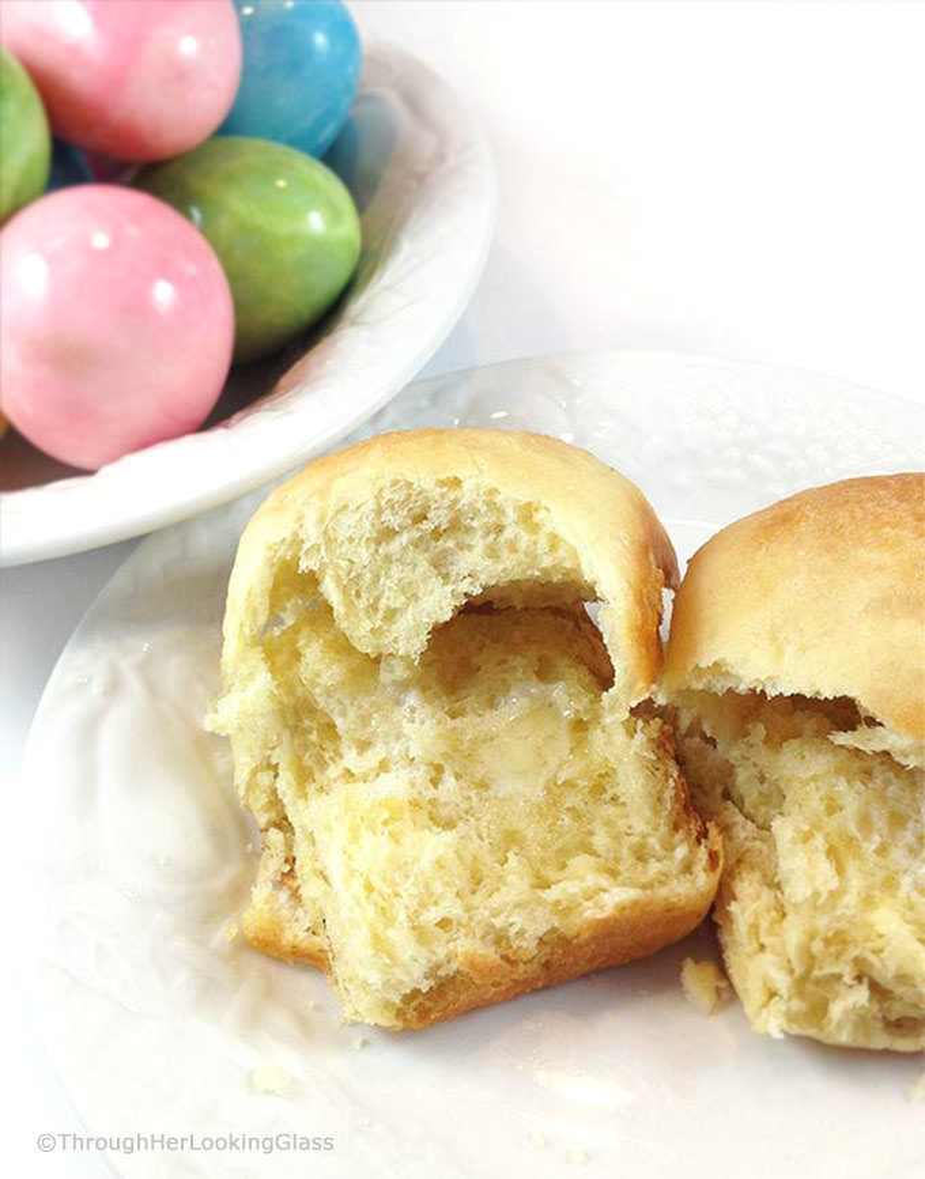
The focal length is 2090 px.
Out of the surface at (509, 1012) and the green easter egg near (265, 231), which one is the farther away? the green easter egg near (265, 231)
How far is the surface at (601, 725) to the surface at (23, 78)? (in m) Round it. 0.14 metres
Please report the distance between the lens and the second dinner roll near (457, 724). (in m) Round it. 0.30 metres
